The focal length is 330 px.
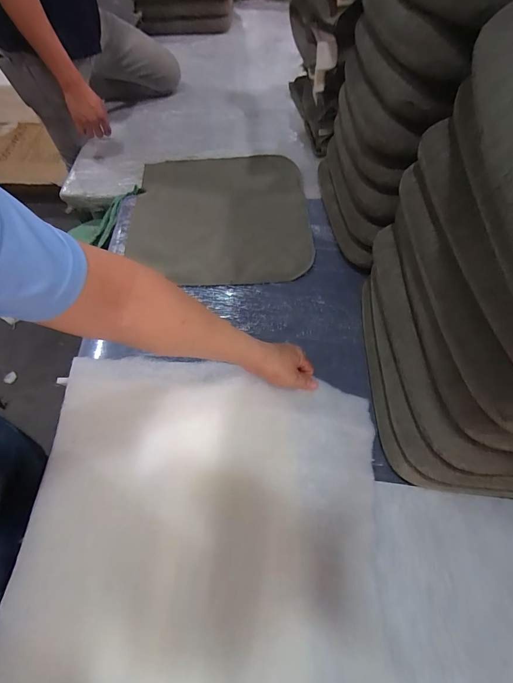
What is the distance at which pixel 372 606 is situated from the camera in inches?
19.13

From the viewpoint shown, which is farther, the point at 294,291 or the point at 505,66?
the point at 294,291

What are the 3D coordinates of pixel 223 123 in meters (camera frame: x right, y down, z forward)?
(-0.123, -0.797, 1.151)

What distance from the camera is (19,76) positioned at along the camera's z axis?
32.14 inches

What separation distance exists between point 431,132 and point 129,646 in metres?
0.783

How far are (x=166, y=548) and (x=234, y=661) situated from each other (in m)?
0.145

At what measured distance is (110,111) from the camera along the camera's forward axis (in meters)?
1.138

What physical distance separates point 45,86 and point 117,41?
390 millimetres

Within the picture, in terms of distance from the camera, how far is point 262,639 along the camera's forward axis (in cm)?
41.8

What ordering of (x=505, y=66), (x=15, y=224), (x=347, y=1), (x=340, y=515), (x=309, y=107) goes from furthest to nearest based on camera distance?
(x=309, y=107) → (x=347, y=1) → (x=340, y=515) → (x=505, y=66) → (x=15, y=224)

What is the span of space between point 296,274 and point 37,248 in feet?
1.981

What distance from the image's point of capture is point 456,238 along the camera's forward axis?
1.325 feet

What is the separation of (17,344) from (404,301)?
1.509 metres

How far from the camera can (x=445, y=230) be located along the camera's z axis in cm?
42.9

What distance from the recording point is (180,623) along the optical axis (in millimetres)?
422

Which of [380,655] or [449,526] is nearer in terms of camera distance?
[380,655]

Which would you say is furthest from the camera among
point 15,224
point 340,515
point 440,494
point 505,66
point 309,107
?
point 309,107

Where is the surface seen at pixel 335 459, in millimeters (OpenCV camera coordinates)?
(123, 186, 553)

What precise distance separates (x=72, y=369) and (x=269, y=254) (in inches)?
20.01

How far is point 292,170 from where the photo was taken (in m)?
0.979

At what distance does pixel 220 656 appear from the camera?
0.407 meters

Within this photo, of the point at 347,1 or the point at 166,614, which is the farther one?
the point at 347,1

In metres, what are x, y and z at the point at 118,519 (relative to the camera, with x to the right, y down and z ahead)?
(-0.203, 0.256, 0.480)
